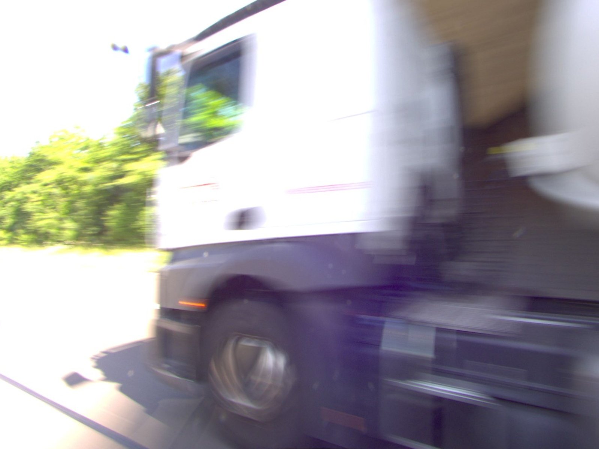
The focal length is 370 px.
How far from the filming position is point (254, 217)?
2.60m

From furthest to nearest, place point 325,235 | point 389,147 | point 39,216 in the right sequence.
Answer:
point 39,216 → point 325,235 → point 389,147

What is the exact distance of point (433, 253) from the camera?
1.85m

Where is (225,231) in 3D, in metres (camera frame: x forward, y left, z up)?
(2.75, 0.54, -0.05)

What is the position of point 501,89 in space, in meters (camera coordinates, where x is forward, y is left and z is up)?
(1.74, -0.98, 0.63)

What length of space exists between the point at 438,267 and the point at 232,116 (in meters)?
1.67

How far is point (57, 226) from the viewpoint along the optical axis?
96.7 feet

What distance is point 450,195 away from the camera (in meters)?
1.83

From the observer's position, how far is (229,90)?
2.18 m

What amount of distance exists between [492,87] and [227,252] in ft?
6.60

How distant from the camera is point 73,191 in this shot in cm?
3074

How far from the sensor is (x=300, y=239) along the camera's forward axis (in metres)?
2.35

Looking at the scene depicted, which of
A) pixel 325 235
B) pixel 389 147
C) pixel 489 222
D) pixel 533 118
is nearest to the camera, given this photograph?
pixel 489 222

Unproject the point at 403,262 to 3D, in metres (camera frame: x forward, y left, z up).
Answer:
(1.84, -0.53, -0.19)

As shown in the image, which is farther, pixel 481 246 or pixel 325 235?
pixel 325 235

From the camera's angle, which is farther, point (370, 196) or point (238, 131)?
point (238, 131)

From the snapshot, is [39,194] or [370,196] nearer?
[370,196]

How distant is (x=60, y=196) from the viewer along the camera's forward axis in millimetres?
31152

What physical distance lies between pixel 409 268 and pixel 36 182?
38.6 metres

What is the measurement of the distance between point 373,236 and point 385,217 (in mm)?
125

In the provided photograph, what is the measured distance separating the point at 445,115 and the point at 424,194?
1.29ft

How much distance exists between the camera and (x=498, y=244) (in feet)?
5.59

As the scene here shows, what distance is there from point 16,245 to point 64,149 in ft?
30.5
